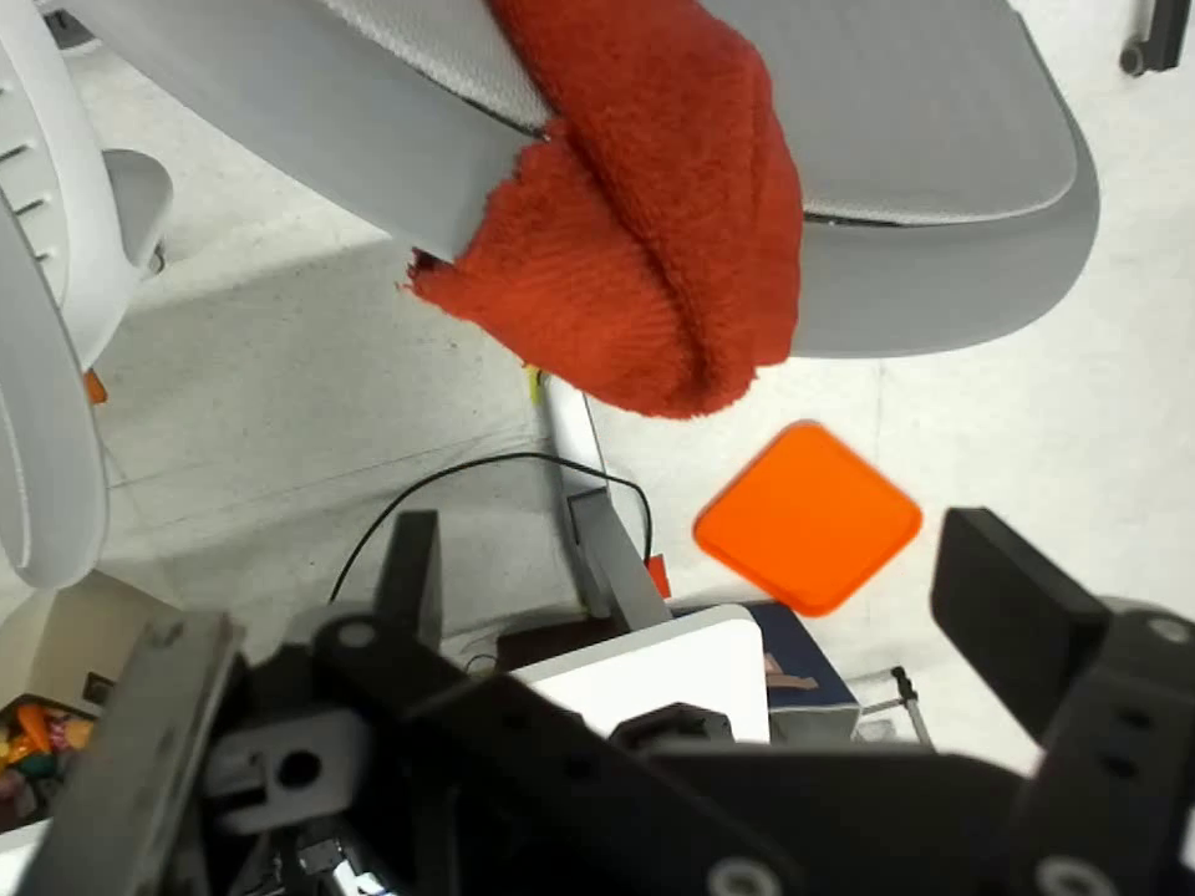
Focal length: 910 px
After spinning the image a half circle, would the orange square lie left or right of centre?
Left
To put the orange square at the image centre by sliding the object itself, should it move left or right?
Left
